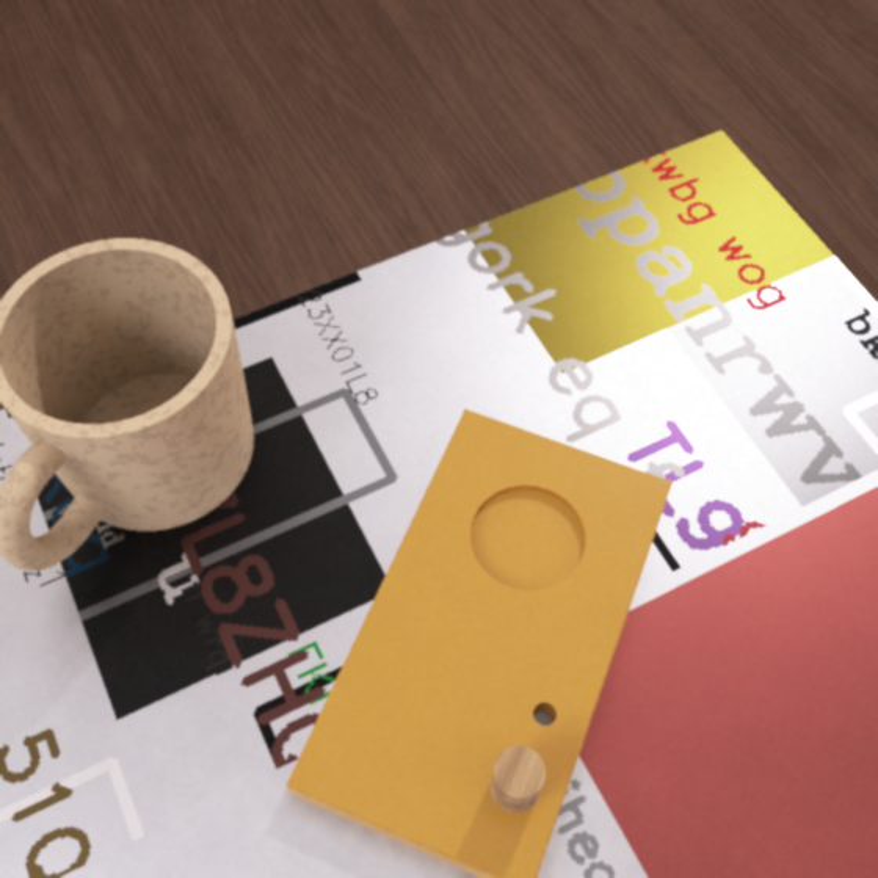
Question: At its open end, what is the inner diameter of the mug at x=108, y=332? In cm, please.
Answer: About 6.2 centimetres.

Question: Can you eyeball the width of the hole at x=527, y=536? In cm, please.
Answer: About 3.7 centimetres.

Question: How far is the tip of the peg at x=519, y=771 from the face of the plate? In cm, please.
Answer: About 1.9 centimetres.

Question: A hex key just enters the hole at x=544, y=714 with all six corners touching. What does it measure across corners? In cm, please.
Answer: About 0.7 centimetres.

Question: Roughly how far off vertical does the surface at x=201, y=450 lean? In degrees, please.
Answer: About 3°.

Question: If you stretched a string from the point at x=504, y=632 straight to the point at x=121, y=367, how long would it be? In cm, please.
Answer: About 16.1 centimetres.

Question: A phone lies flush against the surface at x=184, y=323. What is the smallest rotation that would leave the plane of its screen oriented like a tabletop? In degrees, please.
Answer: About 87°.

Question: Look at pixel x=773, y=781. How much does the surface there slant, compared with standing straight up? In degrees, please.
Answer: About 90°.

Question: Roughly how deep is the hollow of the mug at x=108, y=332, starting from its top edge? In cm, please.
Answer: About 6.4 centimetres.

